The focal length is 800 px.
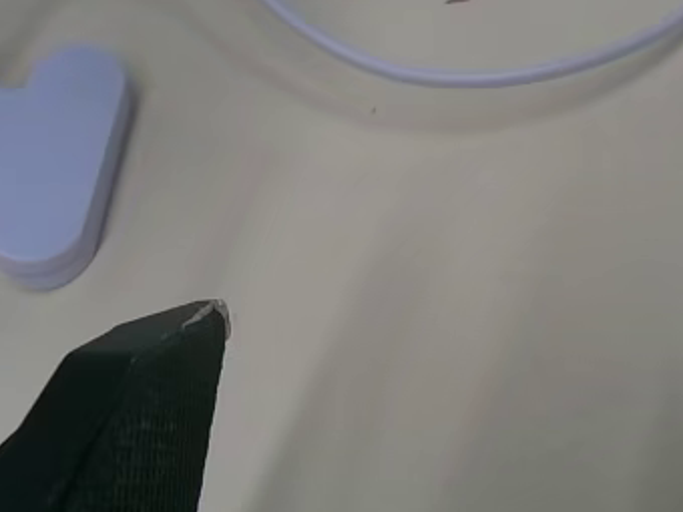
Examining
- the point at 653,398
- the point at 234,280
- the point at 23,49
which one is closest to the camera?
the point at 653,398

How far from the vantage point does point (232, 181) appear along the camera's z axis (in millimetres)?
210

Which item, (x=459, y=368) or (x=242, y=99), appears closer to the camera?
(x=459, y=368)

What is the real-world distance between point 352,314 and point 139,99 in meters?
0.097

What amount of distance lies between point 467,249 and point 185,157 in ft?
0.271

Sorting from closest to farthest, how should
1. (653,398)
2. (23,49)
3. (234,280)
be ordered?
(653,398)
(234,280)
(23,49)

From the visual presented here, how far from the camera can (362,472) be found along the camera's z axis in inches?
6.38

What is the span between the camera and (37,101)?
0.731ft

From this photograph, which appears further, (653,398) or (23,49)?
(23,49)

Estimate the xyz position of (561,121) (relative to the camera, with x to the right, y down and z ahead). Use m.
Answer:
(0.055, -0.034, 0.192)

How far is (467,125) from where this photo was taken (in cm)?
19.9

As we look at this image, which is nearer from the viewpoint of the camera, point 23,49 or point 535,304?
point 535,304

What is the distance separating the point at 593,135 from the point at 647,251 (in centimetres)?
3.5

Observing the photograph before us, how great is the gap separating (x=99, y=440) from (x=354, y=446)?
0.102 metres

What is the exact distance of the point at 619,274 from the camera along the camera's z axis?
0.552 ft

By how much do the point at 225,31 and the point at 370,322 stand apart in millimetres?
107

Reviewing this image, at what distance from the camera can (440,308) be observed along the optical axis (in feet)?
0.579

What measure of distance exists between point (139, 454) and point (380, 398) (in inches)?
3.86

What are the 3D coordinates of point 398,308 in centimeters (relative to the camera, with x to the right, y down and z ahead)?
(1.3, 1.2, 17.9)

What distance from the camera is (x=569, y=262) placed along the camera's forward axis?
0.568 ft

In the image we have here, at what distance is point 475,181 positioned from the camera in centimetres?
19.0

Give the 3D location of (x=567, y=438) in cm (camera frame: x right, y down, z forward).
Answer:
(4.5, 3.6, 15.3)

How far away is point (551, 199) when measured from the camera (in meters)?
0.182
